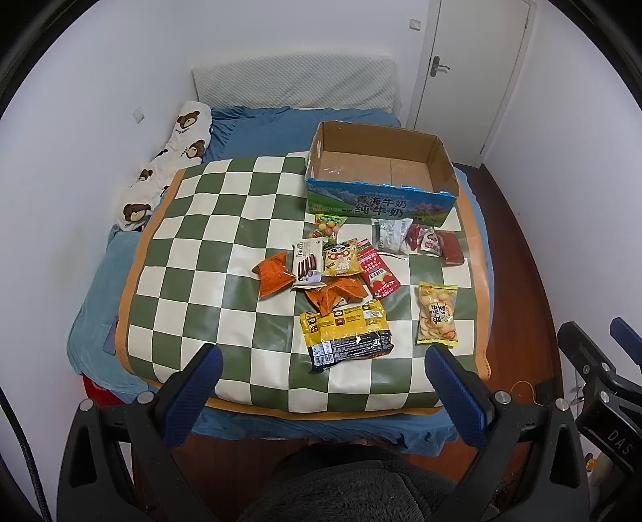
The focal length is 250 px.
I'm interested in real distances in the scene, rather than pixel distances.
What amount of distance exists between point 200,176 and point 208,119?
109.1cm

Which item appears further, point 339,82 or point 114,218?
point 339,82

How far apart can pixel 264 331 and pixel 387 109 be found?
1835 millimetres

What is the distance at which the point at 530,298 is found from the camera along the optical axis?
1.335 meters

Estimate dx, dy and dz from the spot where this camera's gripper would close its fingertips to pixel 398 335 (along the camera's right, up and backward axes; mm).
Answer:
(144, -85, -320)

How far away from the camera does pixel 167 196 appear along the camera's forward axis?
22.98 inches

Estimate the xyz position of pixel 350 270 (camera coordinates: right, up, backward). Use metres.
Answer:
(0.053, 0.004, -0.482)

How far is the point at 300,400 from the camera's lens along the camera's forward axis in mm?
439

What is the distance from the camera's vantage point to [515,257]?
4.910 feet

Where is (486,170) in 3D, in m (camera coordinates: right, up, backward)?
(1.624, 1.014, -1.912)

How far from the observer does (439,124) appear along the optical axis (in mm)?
1667

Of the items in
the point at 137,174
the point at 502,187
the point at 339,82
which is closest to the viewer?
the point at 137,174

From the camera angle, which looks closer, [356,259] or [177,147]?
[356,259]

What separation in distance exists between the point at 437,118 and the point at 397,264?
187.7cm

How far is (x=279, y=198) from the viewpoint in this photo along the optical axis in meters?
0.577

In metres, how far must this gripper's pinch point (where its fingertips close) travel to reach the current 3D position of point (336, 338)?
0.318

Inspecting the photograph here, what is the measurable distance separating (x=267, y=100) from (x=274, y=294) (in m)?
1.682

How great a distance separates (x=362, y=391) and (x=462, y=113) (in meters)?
2.219

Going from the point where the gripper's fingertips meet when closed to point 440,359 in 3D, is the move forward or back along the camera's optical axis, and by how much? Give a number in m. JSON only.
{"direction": "back", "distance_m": 0.031}

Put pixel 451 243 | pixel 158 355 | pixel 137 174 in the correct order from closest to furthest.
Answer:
pixel 158 355 < pixel 451 243 < pixel 137 174

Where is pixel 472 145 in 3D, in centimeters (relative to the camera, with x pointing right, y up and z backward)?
(141.6, 120.1, -179.8)

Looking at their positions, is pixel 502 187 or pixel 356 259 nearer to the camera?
pixel 356 259

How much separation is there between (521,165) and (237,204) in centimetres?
215.7

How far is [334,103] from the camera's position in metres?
1.524

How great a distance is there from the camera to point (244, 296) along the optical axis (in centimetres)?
48.7

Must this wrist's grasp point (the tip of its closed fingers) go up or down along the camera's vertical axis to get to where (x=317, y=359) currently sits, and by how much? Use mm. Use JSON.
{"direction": "down", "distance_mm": 124}

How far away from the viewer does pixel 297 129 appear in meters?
1.353
